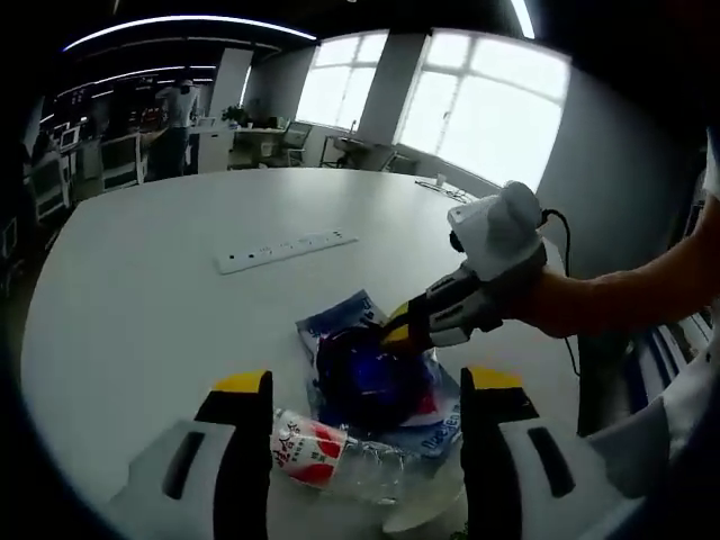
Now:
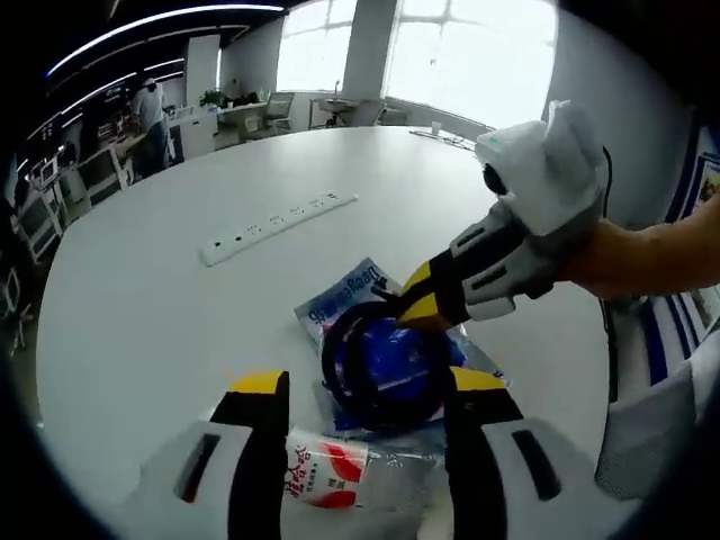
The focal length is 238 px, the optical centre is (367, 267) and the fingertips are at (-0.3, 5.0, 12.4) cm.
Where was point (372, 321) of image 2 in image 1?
[361, 338]
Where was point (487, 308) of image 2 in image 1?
[446, 336]
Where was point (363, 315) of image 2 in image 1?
[352, 336]
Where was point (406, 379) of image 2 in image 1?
[385, 389]
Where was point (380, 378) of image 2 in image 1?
[364, 386]
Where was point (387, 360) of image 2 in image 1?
[370, 373]
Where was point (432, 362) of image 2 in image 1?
[406, 379]
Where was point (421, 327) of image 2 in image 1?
[396, 350]
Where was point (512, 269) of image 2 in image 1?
[467, 307]
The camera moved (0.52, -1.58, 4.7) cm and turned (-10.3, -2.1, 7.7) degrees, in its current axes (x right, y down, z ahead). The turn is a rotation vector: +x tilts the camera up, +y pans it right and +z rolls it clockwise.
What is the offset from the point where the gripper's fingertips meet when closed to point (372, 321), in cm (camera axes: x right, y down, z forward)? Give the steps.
Same point in image 1: (361, 338)
Lens distortion: too large to triangulate
Depth: about 19.6 cm
Right of the camera = (x - centre x) * depth / focal length = (372 - 367) * 19.6 / 238 = 0.4 cm
Down from the camera = (y - centre y) * depth / focal length = (321 - 267) * 19.6 / 238 = 4.4 cm
From the fingertips = (right, down, depth) - fingertips = (0.4, 4.4, 19.6) - (-0.3, 5.0, 12.4) = (0.7, -0.6, 7.2) cm
Between the fingers? no
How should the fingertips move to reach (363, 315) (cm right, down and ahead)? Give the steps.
Same point in image 1: (352, 336)
Lens distortion: too large to triangulate
Depth: about 19.2 cm
Right of the camera = (x - centre x) * depth / focal length = (363 - 367) * 19.2 / 238 = -0.3 cm
Down from the camera = (y - centre y) * depth / focal length = (315 - 267) * 19.2 / 238 = 3.9 cm
From the fingertips = (right, down, depth) - fingertips = (-0.3, 3.9, 19.2) - (-0.3, 5.0, 12.4) = (0.0, -1.1, 6.8) cm
Between the fingers? no
